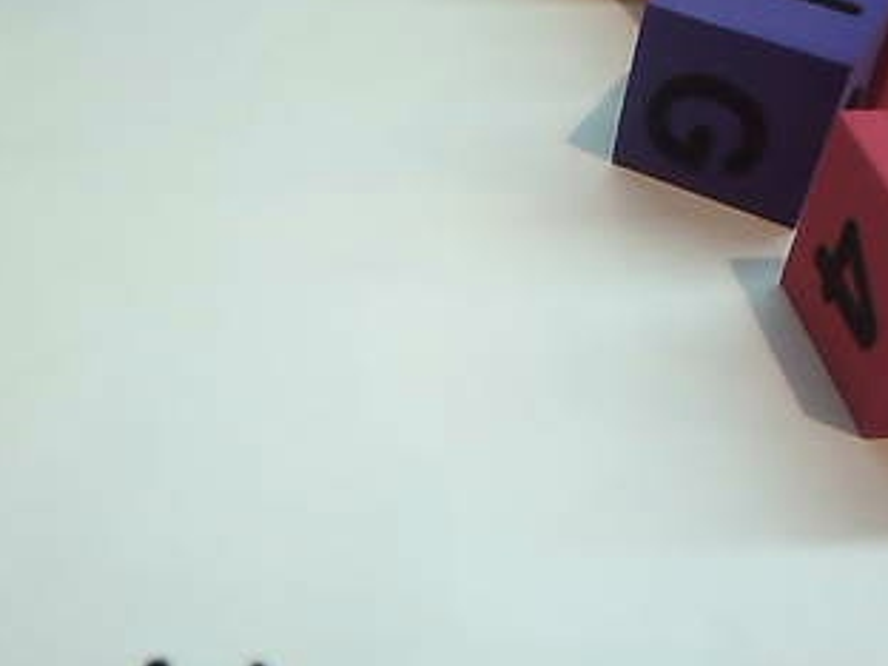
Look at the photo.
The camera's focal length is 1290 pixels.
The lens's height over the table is 20.7 centimeters.
